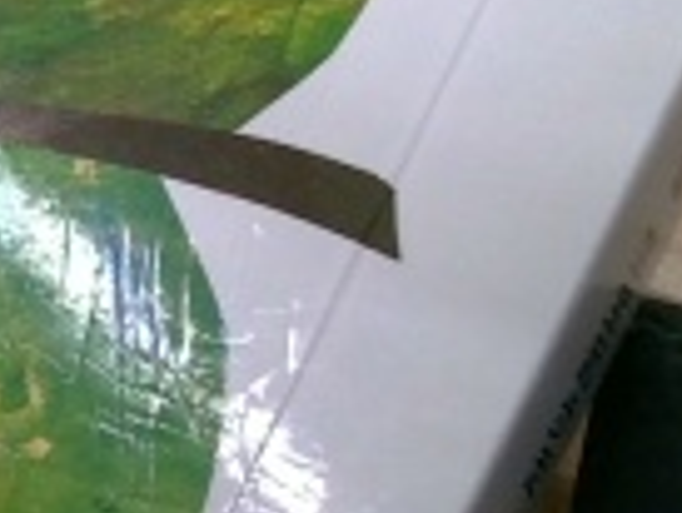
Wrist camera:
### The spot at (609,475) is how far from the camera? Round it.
Approximately 4 inches.

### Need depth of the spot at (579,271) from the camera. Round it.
Approximately 3 inches.

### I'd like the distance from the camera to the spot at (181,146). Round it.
Approximately 3 inches.

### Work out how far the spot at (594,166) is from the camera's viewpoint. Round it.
Approximately 3 inches.

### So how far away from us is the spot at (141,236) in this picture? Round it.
Approximately 3 inches.

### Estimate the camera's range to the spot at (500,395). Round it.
Approximately 3 inches.

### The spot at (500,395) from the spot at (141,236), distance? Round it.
Approximately 1 inch.

